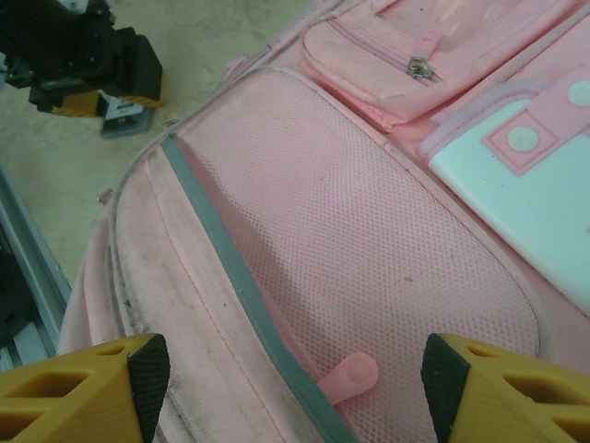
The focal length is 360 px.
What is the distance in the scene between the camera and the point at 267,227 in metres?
0.188

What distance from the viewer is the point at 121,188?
0.726 ft

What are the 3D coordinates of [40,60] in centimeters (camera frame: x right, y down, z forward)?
(-18.7, -11.6, 25.9)

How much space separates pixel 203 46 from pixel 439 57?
11.40 inches

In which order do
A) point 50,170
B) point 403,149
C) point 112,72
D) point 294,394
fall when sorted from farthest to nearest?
point 50,170 > point 112,72 > point 403,149 > point 294,394

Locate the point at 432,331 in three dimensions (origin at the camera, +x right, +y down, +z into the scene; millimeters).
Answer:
(56, 46, 147)

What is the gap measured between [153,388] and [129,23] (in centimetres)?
51.8

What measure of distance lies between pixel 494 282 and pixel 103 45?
313mm

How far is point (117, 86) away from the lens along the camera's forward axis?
0.294 meters

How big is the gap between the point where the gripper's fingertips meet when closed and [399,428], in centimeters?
7.4

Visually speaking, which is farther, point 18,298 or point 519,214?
point 18,298

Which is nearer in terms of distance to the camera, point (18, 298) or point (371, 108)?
point (371, 108)

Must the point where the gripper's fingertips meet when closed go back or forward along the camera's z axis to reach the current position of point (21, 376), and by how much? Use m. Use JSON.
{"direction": "back", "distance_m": 0.025}

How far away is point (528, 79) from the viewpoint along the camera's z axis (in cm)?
18.2

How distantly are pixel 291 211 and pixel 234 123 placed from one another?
74mm

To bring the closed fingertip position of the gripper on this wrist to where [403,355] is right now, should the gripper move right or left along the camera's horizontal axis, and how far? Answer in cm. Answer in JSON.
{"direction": "right", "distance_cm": 4.3}

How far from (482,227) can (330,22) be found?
17.4 centimetres

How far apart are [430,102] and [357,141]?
4.5cm

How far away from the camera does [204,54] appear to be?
0.399 metres

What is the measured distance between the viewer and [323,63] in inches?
8.99

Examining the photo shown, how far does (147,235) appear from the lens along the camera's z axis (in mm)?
200

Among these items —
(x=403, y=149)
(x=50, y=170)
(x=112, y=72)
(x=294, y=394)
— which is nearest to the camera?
(x=294, y=394)

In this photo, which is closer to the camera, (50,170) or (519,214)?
(519,214)

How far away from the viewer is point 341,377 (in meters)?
0.147

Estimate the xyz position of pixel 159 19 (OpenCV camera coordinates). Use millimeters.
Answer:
(-173, -253, 451)

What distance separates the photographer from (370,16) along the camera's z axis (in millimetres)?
244

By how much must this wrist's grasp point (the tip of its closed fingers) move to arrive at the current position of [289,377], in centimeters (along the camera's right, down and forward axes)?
(-0.4, 2.9, 5.4)
